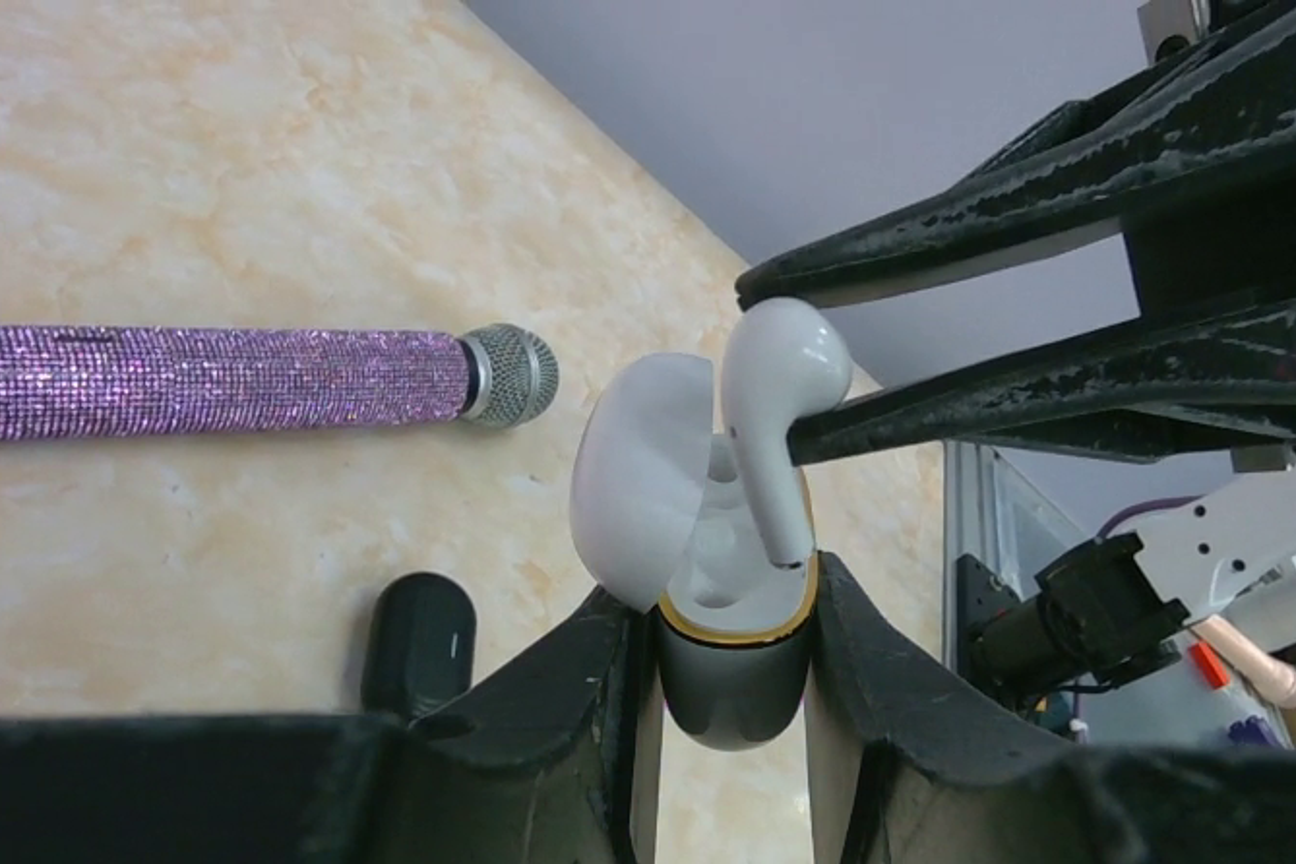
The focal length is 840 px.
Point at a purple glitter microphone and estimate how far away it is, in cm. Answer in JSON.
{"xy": [2, 382], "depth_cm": 25.2}
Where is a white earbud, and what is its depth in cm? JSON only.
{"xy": [783, 376], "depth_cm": 9.3}
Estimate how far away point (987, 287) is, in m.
0.773
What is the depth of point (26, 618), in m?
0.252
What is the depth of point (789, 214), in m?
0.768
